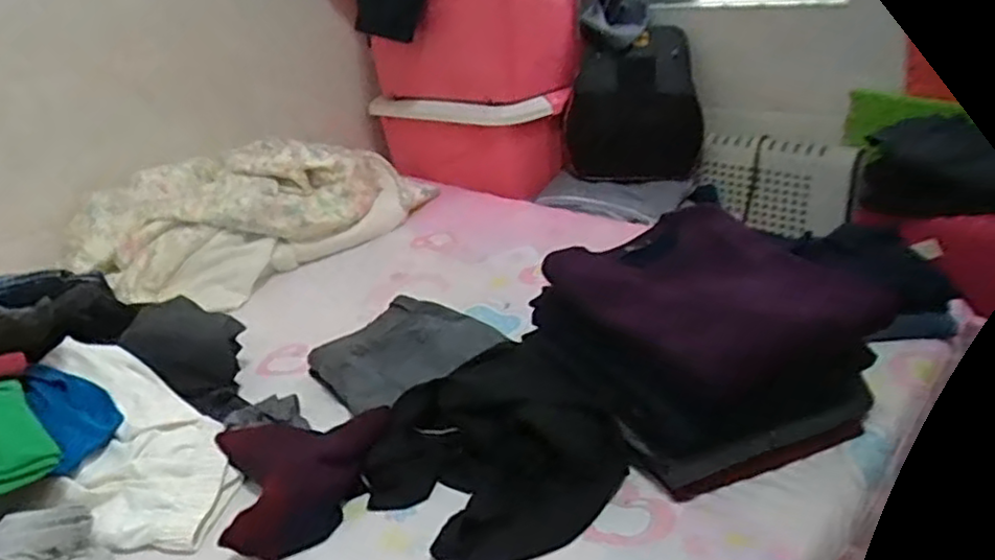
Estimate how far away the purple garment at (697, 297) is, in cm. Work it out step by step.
Edge pixels: (543, 261), (896, 313)
Real size ≈ 43.3 cm
Size in pixels = √((896 − 543)² + (313 − 261)²) = 357 px
Focal length ≈ 720 px
Depth = focal length × real size ÷ size in pixels = 720 × 43.3 ÷ 357 = 87.3 cm
